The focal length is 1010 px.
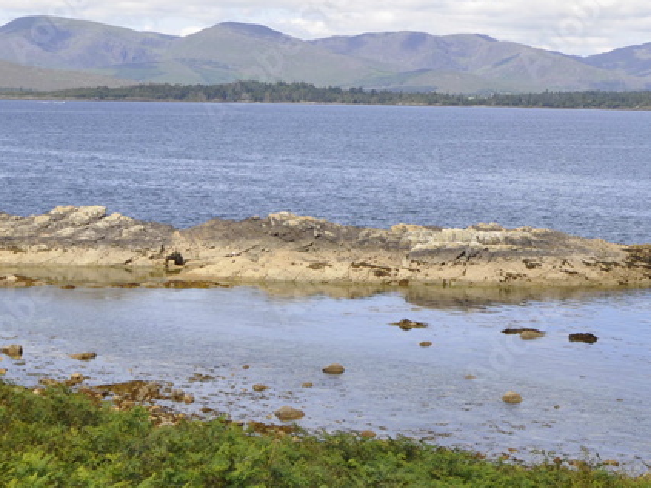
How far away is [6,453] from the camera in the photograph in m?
13.4

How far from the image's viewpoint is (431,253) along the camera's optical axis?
183 ft

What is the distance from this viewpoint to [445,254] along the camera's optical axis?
55.6 meters

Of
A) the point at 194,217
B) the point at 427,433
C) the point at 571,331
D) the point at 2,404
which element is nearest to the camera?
the point at 2,404

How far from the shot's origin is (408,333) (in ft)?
135

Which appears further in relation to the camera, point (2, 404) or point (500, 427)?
point (500, 427)

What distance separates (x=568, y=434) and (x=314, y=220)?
31.6 metres

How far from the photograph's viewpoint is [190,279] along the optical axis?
51.5 m

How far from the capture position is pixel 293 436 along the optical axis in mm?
23635

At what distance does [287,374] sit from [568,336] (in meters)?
13.9

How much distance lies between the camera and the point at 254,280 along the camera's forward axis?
171 feet

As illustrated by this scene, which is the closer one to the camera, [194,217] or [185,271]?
[185,271]

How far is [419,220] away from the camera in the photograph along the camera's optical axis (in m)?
78.0

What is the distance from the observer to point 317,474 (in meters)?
14.9

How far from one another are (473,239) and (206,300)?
686 inches

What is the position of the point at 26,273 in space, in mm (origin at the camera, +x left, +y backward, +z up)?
(15473, -51068, -1509)

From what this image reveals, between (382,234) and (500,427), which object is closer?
(500,427)

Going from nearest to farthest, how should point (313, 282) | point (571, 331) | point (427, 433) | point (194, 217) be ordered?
point (427, 433) < point (571, 331) < point (313, 282) < point (194, 217)

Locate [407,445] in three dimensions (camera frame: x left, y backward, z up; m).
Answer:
(-1.58, -20.30, -4.00)

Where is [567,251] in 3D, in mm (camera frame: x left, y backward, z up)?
(-13014, -57674, -482)

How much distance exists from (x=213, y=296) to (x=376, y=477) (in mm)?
32153

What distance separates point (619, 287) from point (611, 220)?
2736cm

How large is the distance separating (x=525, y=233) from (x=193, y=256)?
18677 millimetres
